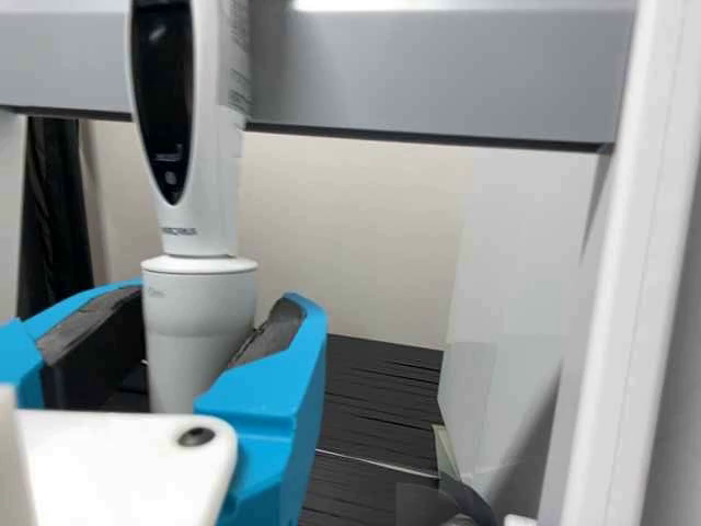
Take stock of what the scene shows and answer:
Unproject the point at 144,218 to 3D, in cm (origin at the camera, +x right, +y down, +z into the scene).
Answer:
(-44.5, -9.8, 103.8)

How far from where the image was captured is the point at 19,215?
236 mm

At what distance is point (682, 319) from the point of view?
0.547ft

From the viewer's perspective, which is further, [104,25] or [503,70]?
[104,25]

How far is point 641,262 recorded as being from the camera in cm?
13.1

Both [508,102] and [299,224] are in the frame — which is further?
[299,224]

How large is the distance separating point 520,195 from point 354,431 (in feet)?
1.082

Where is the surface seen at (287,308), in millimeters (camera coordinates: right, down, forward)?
(-16, 11, 122)

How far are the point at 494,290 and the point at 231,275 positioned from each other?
0.291 metres

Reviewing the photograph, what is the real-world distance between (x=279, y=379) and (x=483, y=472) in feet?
1.070

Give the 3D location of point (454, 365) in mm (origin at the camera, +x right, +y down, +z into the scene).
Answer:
(105, 103, 484)

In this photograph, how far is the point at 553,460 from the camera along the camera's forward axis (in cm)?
15.9

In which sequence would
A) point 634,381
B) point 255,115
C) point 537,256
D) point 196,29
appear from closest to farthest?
point 196,29 < point 634,381 < point 255,115 < point 537,256

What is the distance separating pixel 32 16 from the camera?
196 millimetres

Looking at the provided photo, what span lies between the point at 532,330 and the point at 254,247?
706 mm

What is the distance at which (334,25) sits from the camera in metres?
0.158

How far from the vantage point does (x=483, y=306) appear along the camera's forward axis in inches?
15.58

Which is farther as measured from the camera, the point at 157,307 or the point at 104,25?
the point at 104,25

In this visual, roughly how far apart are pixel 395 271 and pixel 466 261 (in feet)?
1.311

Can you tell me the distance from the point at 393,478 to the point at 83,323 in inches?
16.59

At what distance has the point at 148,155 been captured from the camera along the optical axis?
113mm

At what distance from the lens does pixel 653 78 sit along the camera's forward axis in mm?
130

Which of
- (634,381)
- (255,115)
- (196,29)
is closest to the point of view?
(196,29)
